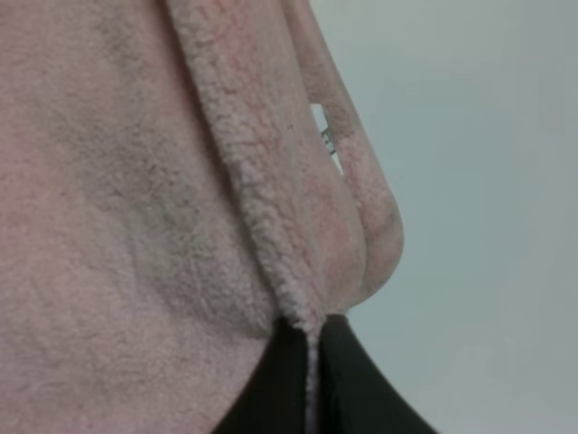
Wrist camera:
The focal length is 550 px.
Of the surface at (157, 380) and the surface at (517, 387), the one with the larger depth is the surface at (517, 387).
In this image, the depth of the surface at (433, 311) is roughly 0.250 m.
The surface at (445, 283) sits 0.251 m from the camera.
